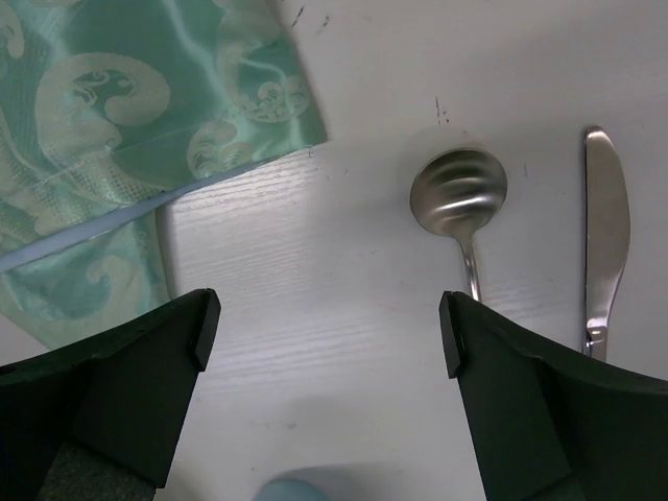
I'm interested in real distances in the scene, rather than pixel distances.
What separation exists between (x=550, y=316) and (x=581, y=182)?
0.077m

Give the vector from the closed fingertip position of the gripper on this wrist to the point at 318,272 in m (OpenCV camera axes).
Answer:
(-0.008, -0.004, 0.088)

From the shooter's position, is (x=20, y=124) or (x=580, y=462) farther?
(x=20, y=124)

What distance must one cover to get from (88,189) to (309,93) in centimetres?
12.4

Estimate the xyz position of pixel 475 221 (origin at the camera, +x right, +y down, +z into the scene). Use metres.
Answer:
(0.069, -0.013, 0.212)

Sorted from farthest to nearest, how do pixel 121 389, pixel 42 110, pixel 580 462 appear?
pixel 42 110 → pixel 121 389 → pixel 580 462

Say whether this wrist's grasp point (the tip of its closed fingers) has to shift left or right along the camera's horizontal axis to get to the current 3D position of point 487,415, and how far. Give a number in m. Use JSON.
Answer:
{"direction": "right", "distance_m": 0.044}

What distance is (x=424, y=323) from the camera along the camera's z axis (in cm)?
23.9

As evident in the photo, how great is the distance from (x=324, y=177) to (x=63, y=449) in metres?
0.172

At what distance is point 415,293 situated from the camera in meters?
0.235

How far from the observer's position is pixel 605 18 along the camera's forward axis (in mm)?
193

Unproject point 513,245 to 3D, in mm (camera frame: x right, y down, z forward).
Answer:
(93, -1, 224)

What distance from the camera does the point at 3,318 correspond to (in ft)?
0.866

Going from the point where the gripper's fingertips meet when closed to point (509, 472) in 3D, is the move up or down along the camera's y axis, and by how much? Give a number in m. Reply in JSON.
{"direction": "down", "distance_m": 0.033}

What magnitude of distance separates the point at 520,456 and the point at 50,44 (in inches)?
9.83

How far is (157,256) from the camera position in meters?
0.241

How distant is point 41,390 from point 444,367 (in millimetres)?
216

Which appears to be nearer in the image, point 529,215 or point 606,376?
point 606,376

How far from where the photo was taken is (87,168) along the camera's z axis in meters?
0.206

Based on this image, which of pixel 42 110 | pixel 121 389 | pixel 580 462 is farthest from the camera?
pixel 42 110

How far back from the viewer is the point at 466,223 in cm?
21.3

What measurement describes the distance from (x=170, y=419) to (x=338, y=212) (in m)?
0.138

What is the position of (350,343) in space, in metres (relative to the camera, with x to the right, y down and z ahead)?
(0.004, 0.058, 0.247)

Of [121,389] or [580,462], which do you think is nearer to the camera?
[580,462]

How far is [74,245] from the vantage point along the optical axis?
0.755ft

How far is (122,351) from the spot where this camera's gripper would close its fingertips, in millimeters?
73

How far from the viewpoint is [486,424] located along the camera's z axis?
0.357ft
